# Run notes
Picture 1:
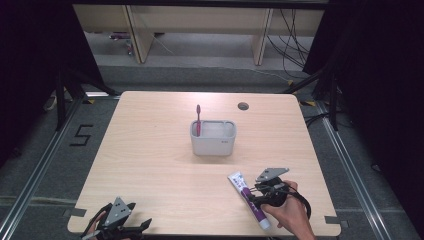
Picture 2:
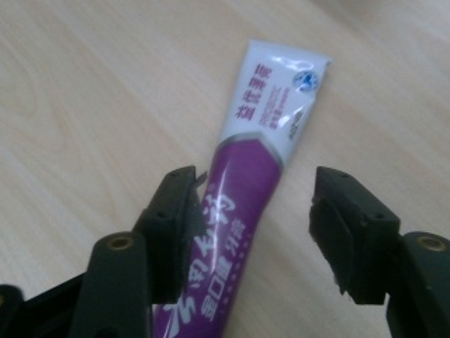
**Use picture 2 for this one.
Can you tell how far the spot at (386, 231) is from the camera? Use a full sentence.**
The camera is separated from the spot at (386, 231) by 6.9 centimetres.

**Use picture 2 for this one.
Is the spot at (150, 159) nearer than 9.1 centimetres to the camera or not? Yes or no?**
No

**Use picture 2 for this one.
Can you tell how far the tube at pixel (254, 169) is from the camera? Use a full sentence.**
In camera coordinates, the tube at pixel (254, 169) has a depth of 13.3 centimetres.

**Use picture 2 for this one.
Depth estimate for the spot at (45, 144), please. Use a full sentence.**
The estimated depth of the spot at (45, 144) from the camera is 16.4 centimetres.

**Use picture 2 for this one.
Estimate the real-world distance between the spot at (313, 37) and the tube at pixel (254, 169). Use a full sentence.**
The spot at (313, 37) and the tube at pixel (254, 169) are 10.0 centimetres apart.

